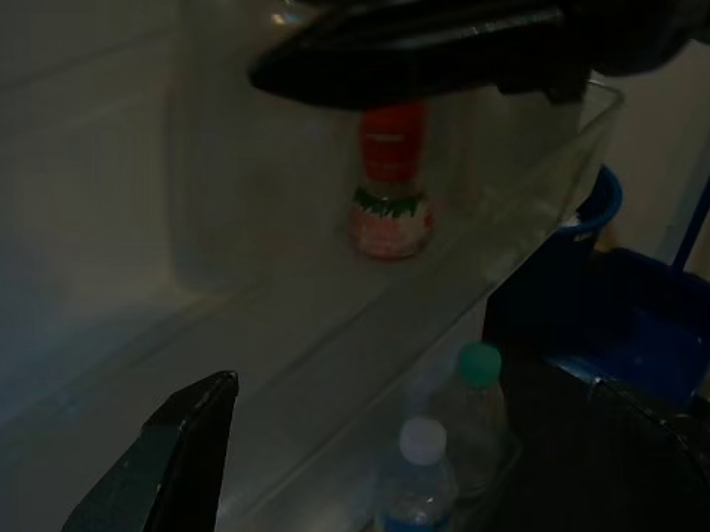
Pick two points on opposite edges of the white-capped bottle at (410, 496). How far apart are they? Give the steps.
Real size: about 5.4 cm
Endpoints: (379, 493), (453, 502)
Size in pixels = sqrt((453 - 379)^2 + (502 - 493)^2) = 75 px
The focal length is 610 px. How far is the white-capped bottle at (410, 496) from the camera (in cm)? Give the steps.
Depth = focal length * real size / size in pixels = 610 * 5.4 / 75 = 43.9 cm
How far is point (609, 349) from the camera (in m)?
0.940
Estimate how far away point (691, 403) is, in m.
0.858
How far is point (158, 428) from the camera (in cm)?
8.4
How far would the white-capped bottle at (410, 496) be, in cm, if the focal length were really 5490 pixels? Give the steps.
Depth = focal length * real size / size in pixels = 5490 * 5.4 / 75 = 395.3 cm
